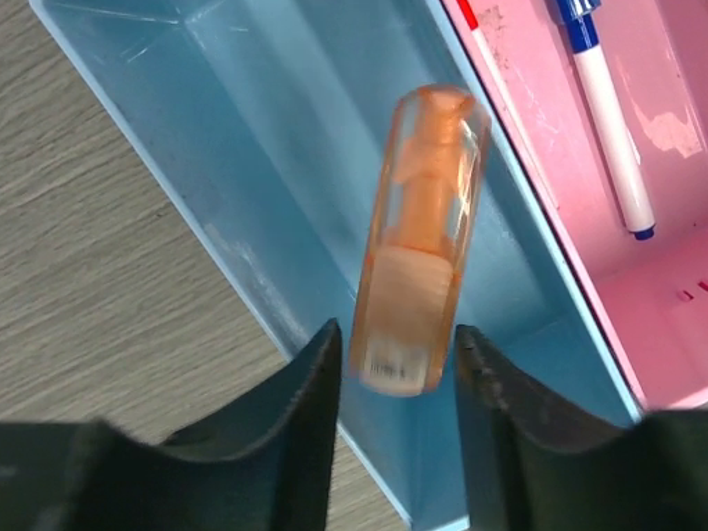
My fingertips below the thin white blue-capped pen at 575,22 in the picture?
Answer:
yes
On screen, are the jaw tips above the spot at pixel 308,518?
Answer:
yes
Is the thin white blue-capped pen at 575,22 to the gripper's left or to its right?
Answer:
right
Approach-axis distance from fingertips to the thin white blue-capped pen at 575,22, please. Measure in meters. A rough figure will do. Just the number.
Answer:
0.08
